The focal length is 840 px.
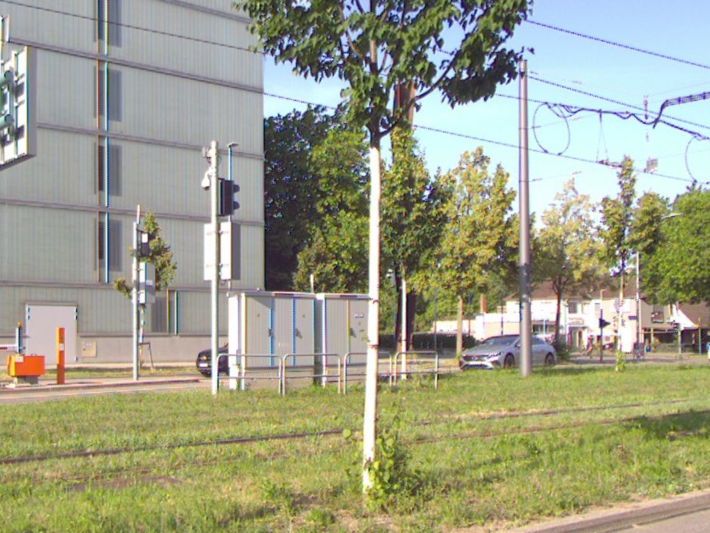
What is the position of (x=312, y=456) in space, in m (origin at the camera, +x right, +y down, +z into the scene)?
(-0.46, 1.96, 9.04)

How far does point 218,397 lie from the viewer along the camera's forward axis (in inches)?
630

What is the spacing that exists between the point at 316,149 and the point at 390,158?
28052 mm

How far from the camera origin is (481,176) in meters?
48.8

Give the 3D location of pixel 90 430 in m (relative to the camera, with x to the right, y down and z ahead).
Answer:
(-3.52, 2.10, 10.71)

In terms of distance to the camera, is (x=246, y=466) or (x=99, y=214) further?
(x=99, y=214)

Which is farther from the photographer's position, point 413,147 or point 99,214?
point 99,214

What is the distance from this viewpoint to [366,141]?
6831 millimetres

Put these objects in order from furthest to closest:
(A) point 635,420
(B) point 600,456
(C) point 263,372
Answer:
1. (C) point 263,372
2. (A) point 635,420
3. (B) point 600,456

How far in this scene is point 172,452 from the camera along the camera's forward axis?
9263mm

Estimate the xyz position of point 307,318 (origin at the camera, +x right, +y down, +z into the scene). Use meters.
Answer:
(-1.18, 1.18, 20.41)

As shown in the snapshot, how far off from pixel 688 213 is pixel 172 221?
57006mm

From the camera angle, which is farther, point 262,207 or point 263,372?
point 262,207

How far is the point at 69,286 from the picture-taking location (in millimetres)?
38496

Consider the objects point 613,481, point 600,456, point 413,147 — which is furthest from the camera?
point 413,147

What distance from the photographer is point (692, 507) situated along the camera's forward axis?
291 inches

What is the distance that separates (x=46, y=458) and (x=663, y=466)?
6181 mm

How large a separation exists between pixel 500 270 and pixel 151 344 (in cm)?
2018

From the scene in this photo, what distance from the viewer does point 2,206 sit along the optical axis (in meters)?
36.3

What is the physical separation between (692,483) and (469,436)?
12.7 ft

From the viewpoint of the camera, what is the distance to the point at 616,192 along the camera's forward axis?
30.4 m

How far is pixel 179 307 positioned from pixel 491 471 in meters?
36.2

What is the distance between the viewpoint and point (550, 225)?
57.0m
